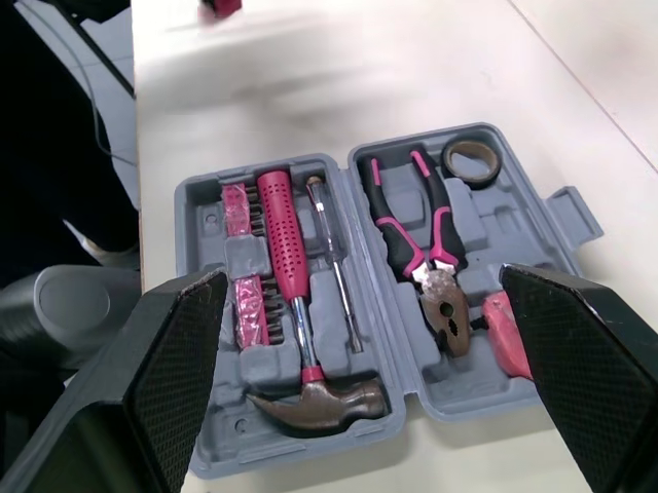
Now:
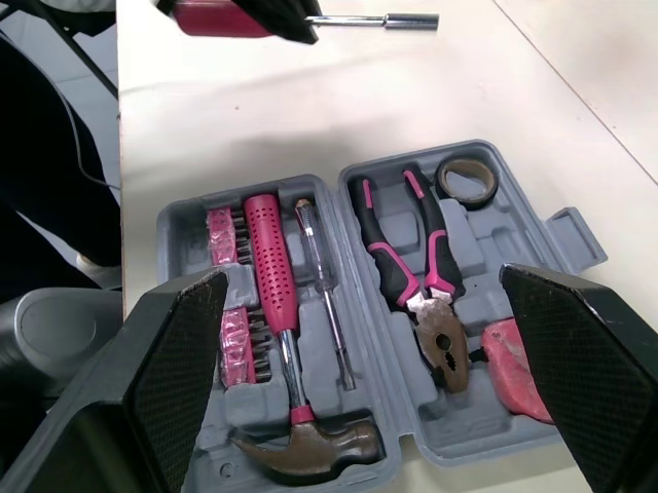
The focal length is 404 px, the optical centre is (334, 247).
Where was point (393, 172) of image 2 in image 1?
[400, 152]
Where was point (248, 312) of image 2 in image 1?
[261, 281]
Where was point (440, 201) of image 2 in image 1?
[445, 180]
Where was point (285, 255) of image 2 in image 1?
[297, 228]
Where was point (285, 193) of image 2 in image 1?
[296, 170]
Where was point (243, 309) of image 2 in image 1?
[257, 277]
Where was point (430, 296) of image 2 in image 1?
[434, 267]
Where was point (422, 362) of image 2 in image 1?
[426, 327]
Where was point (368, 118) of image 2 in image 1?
[377, 102]
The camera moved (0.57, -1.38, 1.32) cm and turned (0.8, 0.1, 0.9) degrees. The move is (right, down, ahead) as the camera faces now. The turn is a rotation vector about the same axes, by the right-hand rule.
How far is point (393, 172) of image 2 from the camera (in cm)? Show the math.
Same point in image 1: (400, 152)
Lens distortion: small
Corrected for the turn = (400, 152) rotated by (-0.8, -0.1, -0.9) degrees = (398, 157)
Disparity in y = 157 − 172 = -15 px
Pixels from centre = 157 − 247 = -90 px
Depth = (focal length × move down − pixels from centre × move ahead) ÷ disparity = (404 × (-1.38) − (-90) × 1.32) ÷ (-15) = (-557.52 − (-118.8)) ÷ (-15) = -438.72 ÷ (-15) = 29.2 cm
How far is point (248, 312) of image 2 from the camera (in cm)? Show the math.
Same point in image 1: (261, 281)
Lens distortion: small
Corrected for the turn = (261, 281) rotated by (-0.8, -0.1, -0.9) degrees = (261, 288)
Disparity in y = 288 − 312 = -24 px
Pixels from centre = 288 − 247 = 41 px
Depth = (focal length × move down − pixels from centre × move ahead) ÷ disparity = (404 × (-1.38) − 41 × 1.32) ÷ (-24) = (-557.52 − 54.12) ÷ (-24) = -611.64 ÷ (-24) = 25.5 cm
